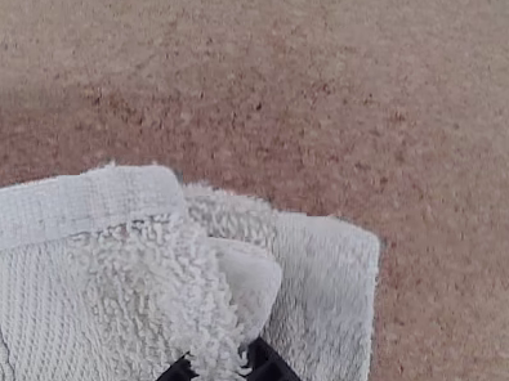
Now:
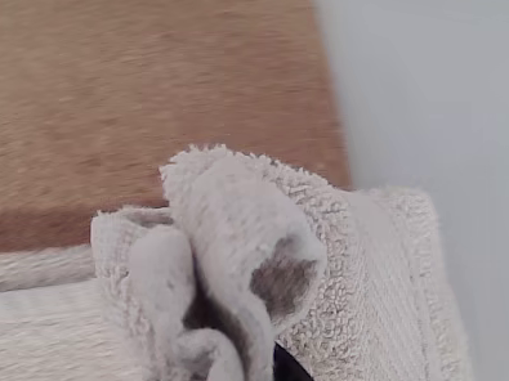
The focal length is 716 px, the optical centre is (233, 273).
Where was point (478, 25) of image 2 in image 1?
out of view
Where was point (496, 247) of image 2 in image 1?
out of view
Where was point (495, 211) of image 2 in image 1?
out of view
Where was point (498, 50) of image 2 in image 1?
out of view
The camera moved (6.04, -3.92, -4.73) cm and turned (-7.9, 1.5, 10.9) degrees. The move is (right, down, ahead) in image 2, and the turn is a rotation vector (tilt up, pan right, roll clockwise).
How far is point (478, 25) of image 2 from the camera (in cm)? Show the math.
Same point in image 1: out of view, so can't triangulate
Estimated depth ≈ 23.0 cm
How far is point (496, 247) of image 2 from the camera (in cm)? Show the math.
Same point in image 1: out of view, so can't triangulate
Estimated depth ≈ 22.1 cm
